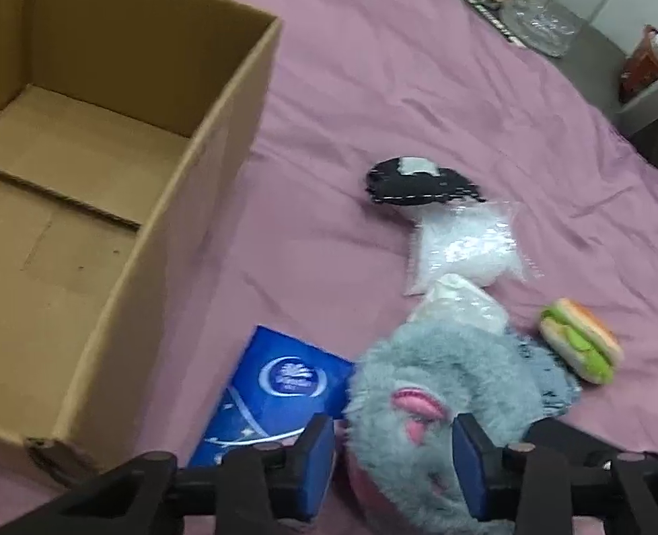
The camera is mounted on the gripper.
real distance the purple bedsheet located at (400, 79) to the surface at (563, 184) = 0.161 metres
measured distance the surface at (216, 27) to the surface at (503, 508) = 0.226 metres
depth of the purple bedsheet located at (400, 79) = 0.380 metres
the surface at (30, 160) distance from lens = 0.233 metres
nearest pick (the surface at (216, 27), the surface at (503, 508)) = the surface at (503, 508)
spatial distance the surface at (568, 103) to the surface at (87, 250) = 0.457 metres
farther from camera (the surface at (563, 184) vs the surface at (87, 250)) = the surface at (563, 184)
